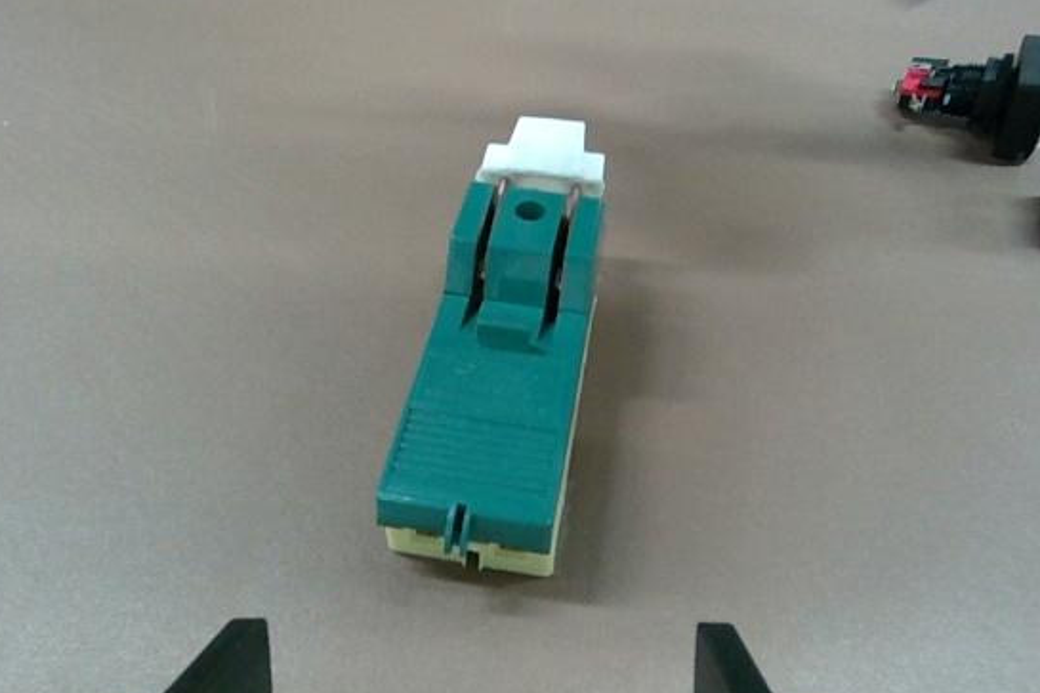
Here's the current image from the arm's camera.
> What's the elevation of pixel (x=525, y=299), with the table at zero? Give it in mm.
33
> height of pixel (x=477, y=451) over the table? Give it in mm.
30
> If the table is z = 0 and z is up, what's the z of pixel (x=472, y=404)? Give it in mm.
30
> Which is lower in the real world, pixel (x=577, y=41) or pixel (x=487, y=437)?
pixel (x=577, y=41)
